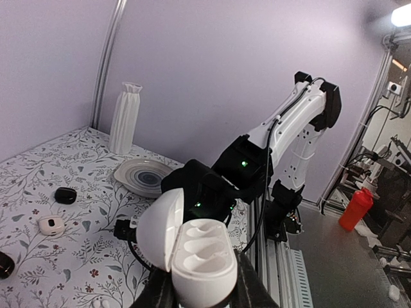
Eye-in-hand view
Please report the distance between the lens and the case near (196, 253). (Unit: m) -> The depth is 0.075 m.
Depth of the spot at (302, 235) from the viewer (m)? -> About 0.599 m from the camera.
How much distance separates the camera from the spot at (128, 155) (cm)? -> Looks like 73.2 cm.
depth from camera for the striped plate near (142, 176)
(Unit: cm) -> I'd estimate 63.0 cm.
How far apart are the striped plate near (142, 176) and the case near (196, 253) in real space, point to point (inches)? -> Looks like 23.0 in.
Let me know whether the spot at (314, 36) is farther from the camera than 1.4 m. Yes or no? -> No
